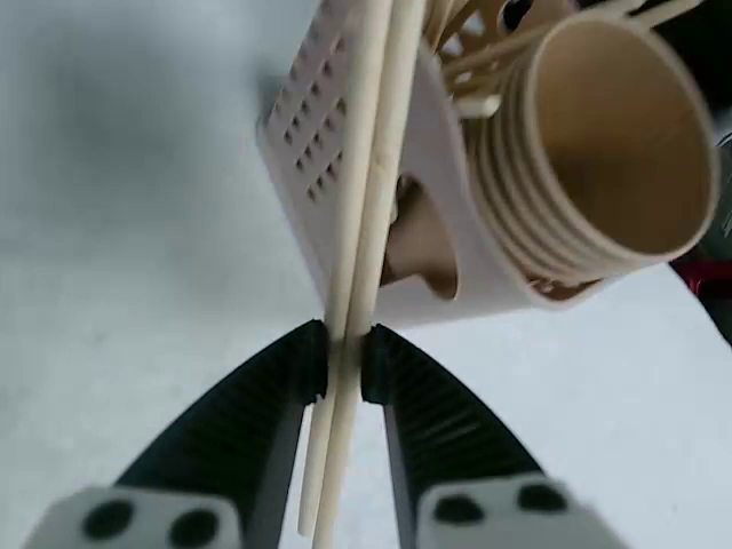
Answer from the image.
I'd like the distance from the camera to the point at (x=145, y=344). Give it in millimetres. 254 millimeters
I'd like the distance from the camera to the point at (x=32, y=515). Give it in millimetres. 223 millimeters
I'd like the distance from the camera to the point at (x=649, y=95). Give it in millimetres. 198 millimeters
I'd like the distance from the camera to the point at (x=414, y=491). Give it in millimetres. 85 millimeters
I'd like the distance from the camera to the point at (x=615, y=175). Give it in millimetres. 220 millimeters
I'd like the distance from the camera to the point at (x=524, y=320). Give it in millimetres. 350 millimeters
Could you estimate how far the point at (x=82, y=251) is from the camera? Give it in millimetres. 248 millimeters
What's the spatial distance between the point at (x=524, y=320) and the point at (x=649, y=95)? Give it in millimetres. 182 millimeters
